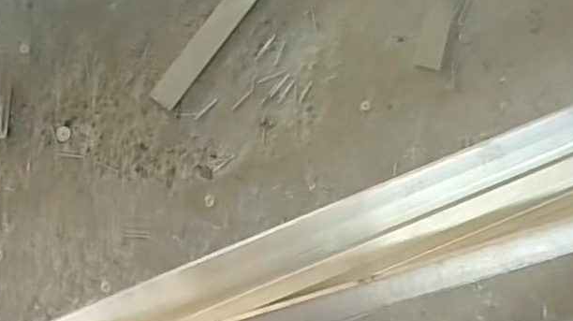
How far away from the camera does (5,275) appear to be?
3.327 feet

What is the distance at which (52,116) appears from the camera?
1.057 metres

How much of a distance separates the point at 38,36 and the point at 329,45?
1.827 feet

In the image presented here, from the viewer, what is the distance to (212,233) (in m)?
1.022

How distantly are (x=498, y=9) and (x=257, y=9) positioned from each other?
0.442m

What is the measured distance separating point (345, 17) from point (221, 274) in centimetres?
68.8

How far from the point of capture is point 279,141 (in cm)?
103.8

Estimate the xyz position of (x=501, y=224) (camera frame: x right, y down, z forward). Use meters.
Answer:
(0.199, 0.059, 0.535)

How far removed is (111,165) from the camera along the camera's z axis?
3.422ft

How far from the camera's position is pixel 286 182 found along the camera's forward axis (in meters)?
1.027

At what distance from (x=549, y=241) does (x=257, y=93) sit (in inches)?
25.67

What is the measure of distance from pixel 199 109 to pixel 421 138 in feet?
1.345

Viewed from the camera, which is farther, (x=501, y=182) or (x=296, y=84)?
(x=296, y=84)

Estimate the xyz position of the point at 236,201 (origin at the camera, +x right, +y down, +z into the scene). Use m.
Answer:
(-0.090, 0.074, 1.023)

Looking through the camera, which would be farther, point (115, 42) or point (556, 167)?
point (115, 42)

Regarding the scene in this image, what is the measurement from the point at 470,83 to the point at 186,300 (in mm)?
727

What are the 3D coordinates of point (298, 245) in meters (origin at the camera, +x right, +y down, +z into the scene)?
(0.011, 0.078, 0.522)

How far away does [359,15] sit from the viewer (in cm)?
106.8

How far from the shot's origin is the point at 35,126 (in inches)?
41.48

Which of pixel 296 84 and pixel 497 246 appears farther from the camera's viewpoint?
pixel 296 84

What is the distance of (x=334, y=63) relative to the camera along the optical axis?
3.459 ft
